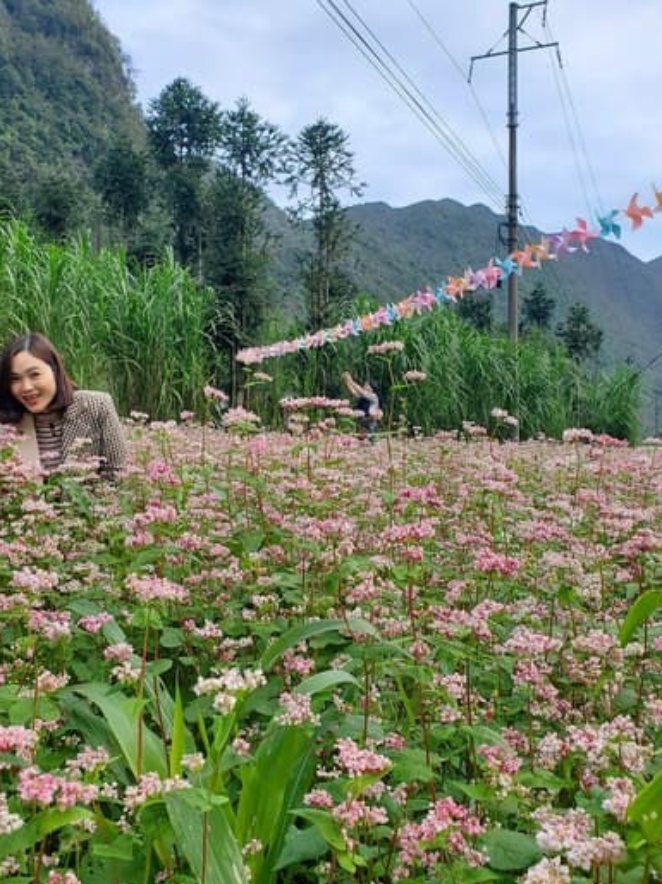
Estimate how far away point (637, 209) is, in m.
4.367
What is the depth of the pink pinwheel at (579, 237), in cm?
488.3
